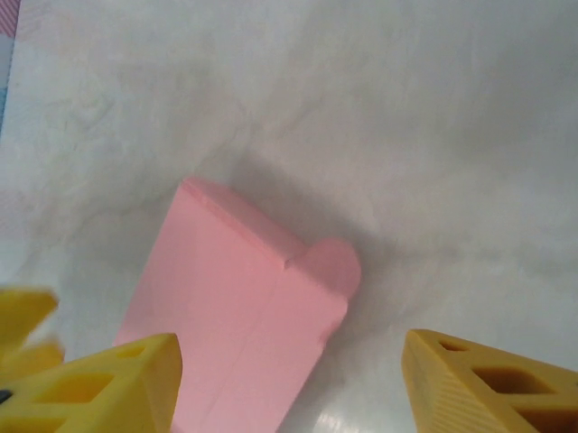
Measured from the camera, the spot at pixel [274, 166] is 9.7 in away.
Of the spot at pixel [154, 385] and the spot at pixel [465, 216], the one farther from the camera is the spot at pixel [465, 216].
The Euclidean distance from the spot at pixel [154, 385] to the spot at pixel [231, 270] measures 5.2 in.
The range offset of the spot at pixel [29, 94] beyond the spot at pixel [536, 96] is 13.7 in.
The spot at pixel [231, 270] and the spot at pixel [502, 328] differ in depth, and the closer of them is the spot at pixel [502, 328].
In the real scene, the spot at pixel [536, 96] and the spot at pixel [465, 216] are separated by 2.5 in, point to point.
